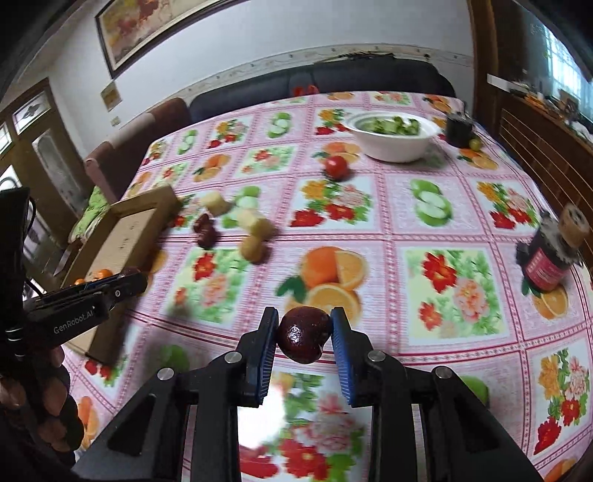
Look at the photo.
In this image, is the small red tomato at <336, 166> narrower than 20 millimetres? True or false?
false
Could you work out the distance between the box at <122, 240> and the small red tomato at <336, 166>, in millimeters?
385 millimetres
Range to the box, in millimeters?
319 millimetres
